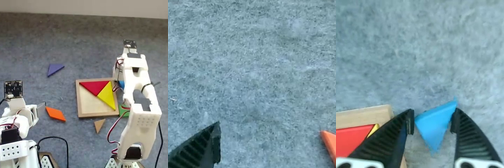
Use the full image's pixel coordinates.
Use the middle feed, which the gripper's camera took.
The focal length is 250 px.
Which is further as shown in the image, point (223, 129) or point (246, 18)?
point (246, 18)

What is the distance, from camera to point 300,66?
0.177 meters

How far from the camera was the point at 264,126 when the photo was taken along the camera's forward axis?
0.545ft

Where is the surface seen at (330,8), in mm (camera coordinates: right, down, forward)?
(56, -54, 188)

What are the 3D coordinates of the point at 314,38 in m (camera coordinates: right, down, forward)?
(0.043, -0.032, 0.182)

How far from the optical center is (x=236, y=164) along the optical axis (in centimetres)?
16.0

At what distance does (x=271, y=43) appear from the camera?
0.597ft

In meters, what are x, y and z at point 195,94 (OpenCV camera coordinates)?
(-0.039, 0.007, 0.173)

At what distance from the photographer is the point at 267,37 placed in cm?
18.3

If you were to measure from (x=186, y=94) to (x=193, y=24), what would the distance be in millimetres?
54

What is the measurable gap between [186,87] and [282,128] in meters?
0.072

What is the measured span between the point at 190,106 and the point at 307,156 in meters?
0.084

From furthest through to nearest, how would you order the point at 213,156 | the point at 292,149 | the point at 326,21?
the point at 326,21, the point at 292,149, the point at 213,156

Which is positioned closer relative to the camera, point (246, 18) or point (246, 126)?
point (246, 126)

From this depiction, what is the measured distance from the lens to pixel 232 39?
7.21 inches

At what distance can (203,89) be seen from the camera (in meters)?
0.174

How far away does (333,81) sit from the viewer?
6.85 inches

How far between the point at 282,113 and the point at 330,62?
4.8 cm

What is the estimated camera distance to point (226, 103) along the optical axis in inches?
6.72

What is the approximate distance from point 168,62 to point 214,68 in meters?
0.034

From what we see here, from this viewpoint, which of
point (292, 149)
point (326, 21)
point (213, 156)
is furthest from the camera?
point (326, 21)

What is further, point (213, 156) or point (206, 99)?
point (206, 99)
